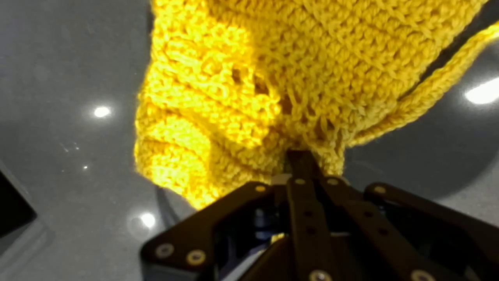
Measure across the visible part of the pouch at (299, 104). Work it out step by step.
Real size ≈ 17.4 cm
Endpoints: (137, 104), (433, 104)
Size in pixels = 433 − 137 = 296 px
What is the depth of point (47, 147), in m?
0.243
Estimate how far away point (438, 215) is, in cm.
10.4
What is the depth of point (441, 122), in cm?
17.1
